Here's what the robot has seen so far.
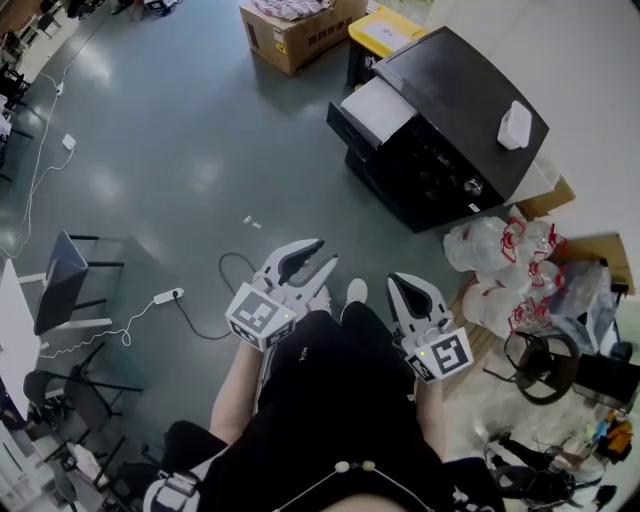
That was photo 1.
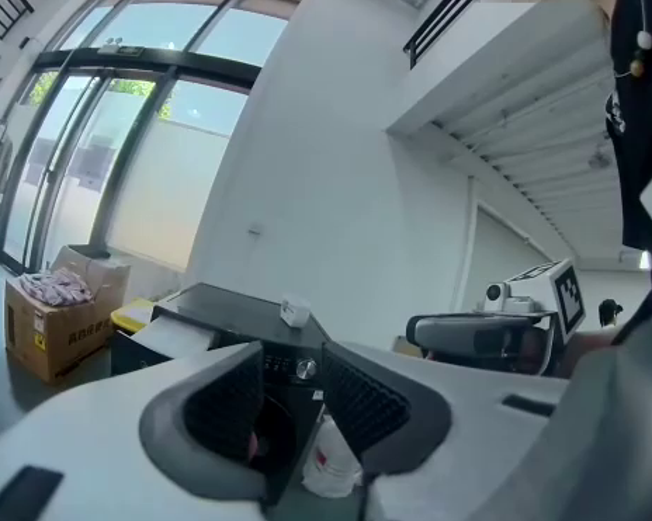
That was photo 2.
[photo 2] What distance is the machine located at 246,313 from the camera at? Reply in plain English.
Approximately 76 cm.
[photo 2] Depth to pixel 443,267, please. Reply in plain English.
It's about 191 cm away.
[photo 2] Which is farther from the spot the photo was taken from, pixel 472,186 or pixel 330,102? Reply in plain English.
Pixel 472,186 is farther.
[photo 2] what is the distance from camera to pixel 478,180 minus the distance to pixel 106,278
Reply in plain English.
Roughly 115 cm farther from the camera.
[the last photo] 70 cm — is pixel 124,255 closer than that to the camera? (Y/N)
N
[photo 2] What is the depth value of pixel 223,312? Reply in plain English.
The depth is 68 cm.
